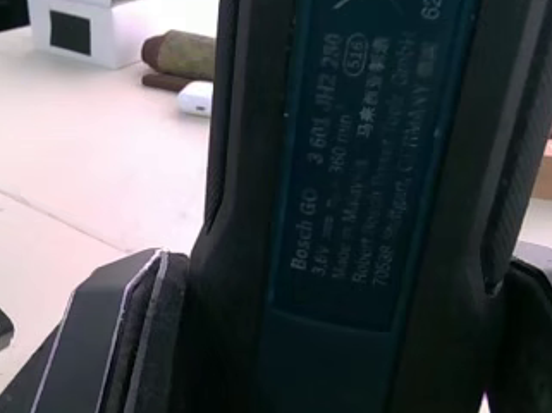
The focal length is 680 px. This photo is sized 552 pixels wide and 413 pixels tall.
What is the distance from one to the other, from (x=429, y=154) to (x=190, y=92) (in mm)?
550

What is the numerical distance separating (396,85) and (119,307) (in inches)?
1.43

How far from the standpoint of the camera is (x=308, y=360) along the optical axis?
0.07 m

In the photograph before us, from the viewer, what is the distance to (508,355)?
0.266ft

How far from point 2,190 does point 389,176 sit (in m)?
0.43

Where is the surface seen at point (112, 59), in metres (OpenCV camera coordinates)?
(-0.168, -0.151, 0.700)

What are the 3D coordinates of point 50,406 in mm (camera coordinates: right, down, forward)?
(-20, 18, 59)

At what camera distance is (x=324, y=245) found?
6.7 cm

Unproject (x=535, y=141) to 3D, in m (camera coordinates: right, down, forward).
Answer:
(0.025, -0.006, 0.066)

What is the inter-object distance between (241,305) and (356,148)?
0.02 m

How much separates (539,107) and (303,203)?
0.02 m

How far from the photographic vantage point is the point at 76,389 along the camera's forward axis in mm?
61

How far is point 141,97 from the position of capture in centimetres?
62.7

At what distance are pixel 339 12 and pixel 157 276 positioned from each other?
3.8cm

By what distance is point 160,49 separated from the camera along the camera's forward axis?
68.1cm

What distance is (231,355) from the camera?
7.6 centimetres

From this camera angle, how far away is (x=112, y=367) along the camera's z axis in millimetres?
64

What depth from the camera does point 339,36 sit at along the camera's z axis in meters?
0.06
